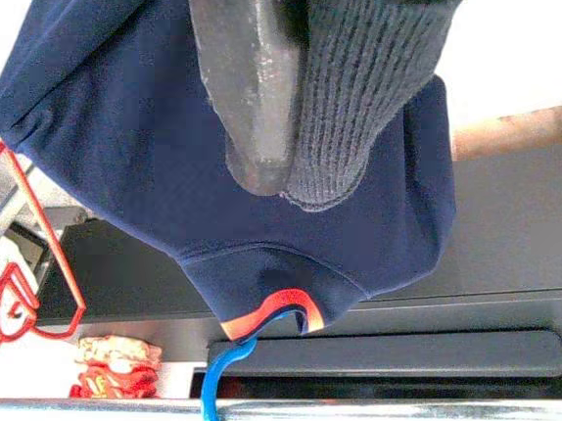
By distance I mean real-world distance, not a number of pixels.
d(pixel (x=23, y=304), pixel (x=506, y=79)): 39 in
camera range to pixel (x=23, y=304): 15 in
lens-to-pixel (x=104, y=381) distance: 39 in
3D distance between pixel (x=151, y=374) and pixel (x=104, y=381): 6 in
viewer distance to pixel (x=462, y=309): 28 in
